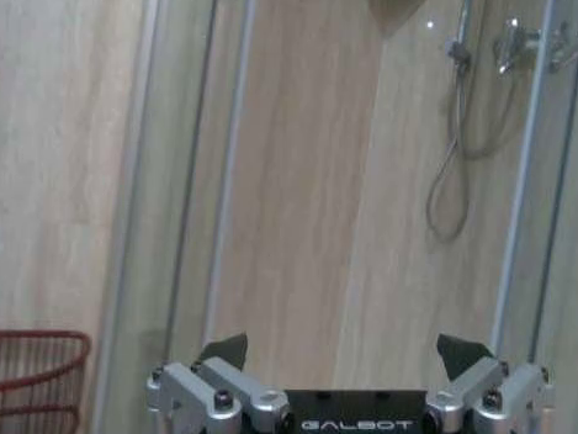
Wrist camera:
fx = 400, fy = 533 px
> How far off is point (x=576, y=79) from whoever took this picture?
25 in
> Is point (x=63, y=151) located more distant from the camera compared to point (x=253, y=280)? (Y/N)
N
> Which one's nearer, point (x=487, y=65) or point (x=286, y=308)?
point (x=487, y=65)
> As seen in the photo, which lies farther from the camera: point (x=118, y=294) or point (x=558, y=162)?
point (x=118, y=294)
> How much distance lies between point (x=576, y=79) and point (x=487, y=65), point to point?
22 in
